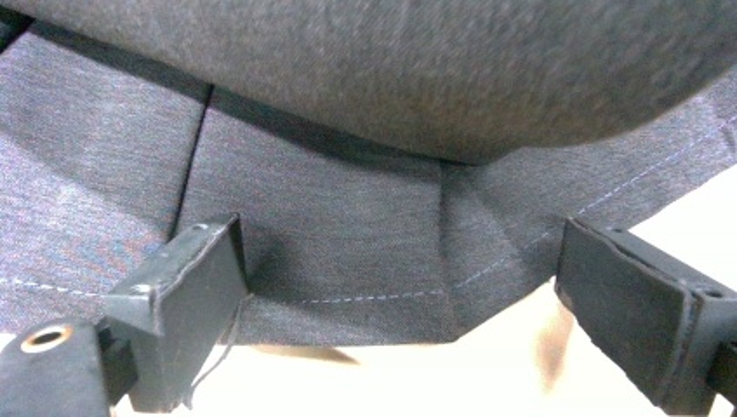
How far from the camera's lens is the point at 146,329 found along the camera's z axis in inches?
2.35

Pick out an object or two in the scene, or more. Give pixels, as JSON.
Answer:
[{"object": "stitched hem", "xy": [360, 299]}]

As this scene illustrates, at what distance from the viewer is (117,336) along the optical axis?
0.06m
